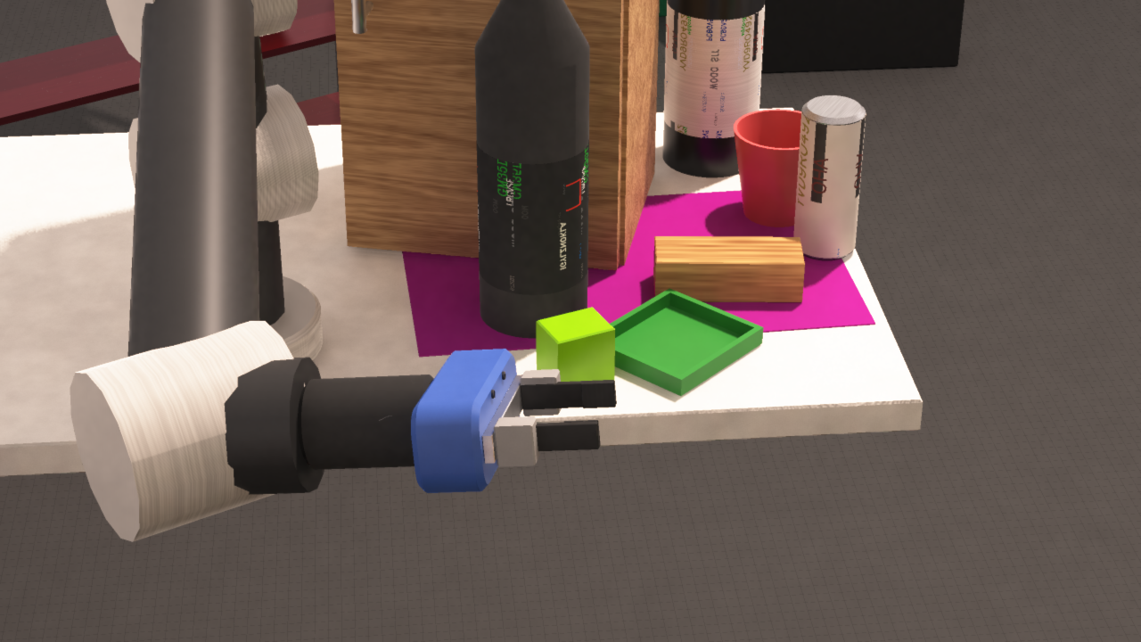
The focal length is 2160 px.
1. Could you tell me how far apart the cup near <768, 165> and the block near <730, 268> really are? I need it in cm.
approx 14cm
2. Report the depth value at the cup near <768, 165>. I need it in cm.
Maybe 186cm.
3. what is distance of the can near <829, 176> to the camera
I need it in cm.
180cm or so.
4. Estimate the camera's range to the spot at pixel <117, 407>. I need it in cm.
120cm, roughly.
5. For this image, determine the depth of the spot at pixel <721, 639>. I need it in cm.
Approximately 240cm.
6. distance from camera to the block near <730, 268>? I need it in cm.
The block near <730, 268> sits about 177cm away.
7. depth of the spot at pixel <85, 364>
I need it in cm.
Somewhere near 170cm.
